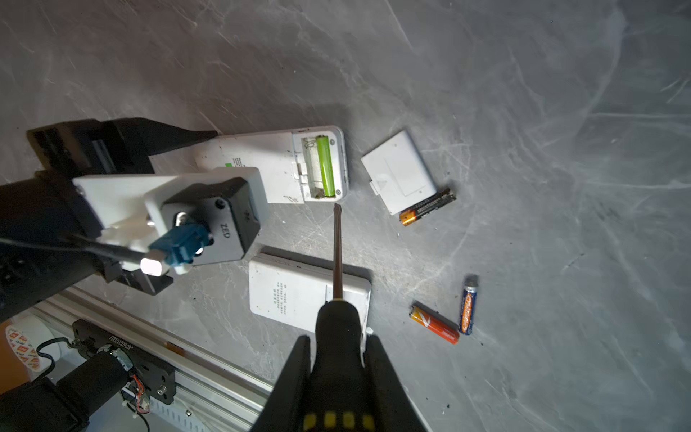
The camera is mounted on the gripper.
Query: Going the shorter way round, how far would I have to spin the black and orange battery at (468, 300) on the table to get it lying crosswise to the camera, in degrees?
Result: 88 deg
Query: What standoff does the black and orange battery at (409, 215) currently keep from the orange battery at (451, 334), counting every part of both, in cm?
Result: 7 centimetres
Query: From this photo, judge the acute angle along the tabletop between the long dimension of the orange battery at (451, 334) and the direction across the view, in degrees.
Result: 25 deg
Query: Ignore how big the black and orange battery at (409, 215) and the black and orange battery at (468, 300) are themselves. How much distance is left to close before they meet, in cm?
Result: 6 centimetres
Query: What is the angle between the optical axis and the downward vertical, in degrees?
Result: 23 deg
